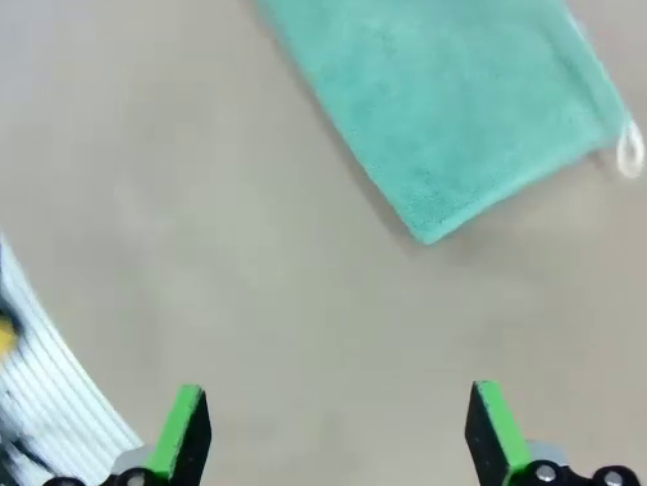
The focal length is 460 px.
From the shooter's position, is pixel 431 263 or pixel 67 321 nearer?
pixel 431 263

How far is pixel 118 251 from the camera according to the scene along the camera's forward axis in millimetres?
356

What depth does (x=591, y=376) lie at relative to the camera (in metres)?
0.294

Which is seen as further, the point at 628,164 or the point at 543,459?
the point at 628,164

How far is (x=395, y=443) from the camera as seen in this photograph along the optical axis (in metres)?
0.335

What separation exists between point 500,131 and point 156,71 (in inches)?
9.87

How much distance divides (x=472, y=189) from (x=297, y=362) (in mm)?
177

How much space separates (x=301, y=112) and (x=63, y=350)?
1.619ft

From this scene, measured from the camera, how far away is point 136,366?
0.372 m

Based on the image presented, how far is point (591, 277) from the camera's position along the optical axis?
28.5 cm

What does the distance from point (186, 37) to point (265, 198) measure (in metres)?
0.137

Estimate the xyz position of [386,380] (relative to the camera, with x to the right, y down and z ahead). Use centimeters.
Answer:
(4.6, 10.0, 32.7)

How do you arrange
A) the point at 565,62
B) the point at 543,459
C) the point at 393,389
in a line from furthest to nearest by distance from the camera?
the point at 393,389 > the point at 565,62 > the point at 543,459

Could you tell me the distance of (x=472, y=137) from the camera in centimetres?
28.7

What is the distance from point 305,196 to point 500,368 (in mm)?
185

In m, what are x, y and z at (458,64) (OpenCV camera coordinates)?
(0.087, -0.117, 0.281)

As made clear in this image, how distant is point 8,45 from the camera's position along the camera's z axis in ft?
1.138

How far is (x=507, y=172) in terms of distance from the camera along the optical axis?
11.26 inches

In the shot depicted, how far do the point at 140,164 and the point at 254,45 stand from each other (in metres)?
0.125

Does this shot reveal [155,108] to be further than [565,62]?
Yes

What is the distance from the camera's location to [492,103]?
28.0 centimetres

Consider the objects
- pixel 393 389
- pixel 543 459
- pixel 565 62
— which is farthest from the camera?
pixel 393 389

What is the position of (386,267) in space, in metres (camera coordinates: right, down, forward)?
(0.043, 0.016, 0.314)
